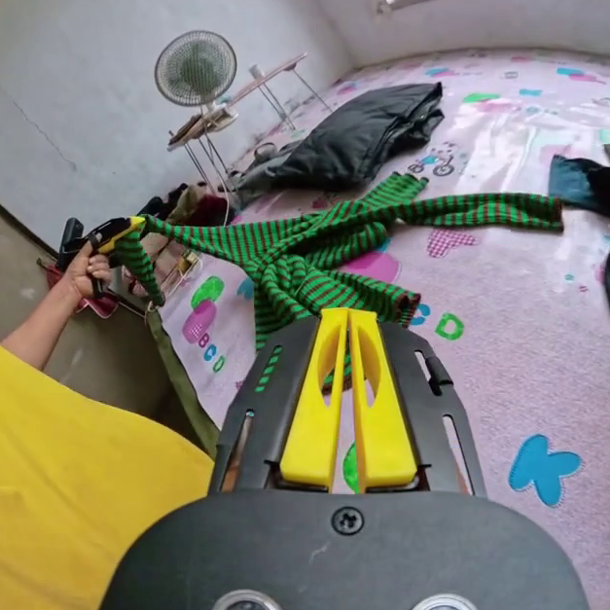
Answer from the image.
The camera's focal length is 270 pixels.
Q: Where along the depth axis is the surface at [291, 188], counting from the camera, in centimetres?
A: 89.5 centimetres.
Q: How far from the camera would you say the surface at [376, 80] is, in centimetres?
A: 131.9 centimetres.
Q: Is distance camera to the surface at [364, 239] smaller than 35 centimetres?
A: No.
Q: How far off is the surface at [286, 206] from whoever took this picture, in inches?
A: 33.0 inches.
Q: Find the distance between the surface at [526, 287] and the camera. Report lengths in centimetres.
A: 31.7 centimetres.
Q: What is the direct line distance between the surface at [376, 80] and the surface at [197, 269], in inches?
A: 60.4 inches.
